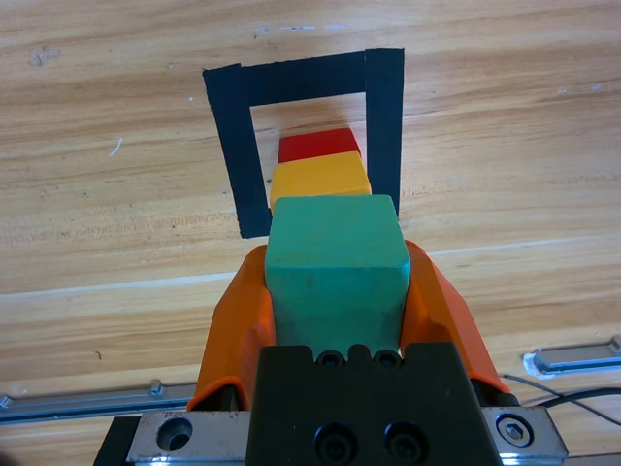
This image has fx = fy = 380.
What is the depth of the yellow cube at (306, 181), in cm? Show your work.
Physical span ≈ 3.9 cm
Opposite edges: (272, 188), (363, 171)
Span in the image = √((363 − 272)² + (188 − 171)²) = 93 px
Distance from the camera = focal length × physical span / span in the image = 380 × 3.9 / 93 = 15.9 cm
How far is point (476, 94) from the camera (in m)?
0.204
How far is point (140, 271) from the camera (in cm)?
26.1
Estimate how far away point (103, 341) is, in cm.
29.8
